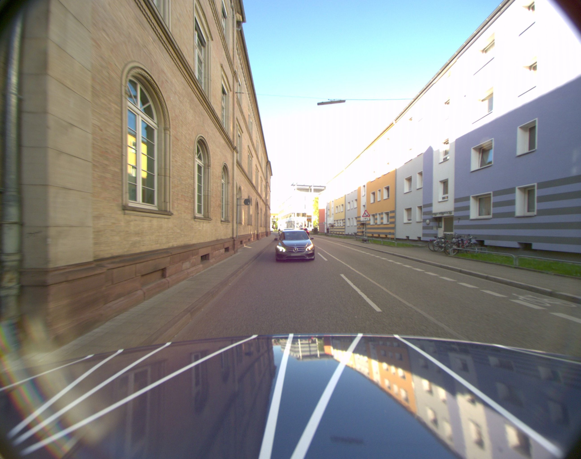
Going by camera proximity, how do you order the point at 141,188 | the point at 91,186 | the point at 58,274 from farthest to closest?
1. the point at 141,188
2. the point at 91,186
3. the point at 58,274

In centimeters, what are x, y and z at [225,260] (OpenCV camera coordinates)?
(-307, 134, 944)

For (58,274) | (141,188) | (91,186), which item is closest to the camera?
(58,274)

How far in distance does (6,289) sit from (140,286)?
6.34 feet

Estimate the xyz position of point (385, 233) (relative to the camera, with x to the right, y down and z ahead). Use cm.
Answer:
(1031, 23, 2239)

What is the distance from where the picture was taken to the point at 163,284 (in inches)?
186

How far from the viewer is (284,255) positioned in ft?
29.5

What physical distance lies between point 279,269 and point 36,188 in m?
6.71

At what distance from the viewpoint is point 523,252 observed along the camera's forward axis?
9.24 metres

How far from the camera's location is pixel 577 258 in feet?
24.3

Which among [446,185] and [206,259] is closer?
[206,259]

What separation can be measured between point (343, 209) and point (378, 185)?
48.9 feet

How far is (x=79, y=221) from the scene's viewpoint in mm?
2756

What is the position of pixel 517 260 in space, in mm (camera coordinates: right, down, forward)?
(9305, 1205, 8420)

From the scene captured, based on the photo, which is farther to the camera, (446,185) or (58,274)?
(446,185)

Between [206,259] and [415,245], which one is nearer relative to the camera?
[206,259]

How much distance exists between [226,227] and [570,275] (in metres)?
12.4

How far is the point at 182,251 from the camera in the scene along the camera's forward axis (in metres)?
5.75

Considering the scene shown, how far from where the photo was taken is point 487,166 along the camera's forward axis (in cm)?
1151

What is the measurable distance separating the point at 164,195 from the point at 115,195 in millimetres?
1706

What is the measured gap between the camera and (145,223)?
418cm

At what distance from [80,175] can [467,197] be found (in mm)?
16142

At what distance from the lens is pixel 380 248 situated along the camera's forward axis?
15.8 meters
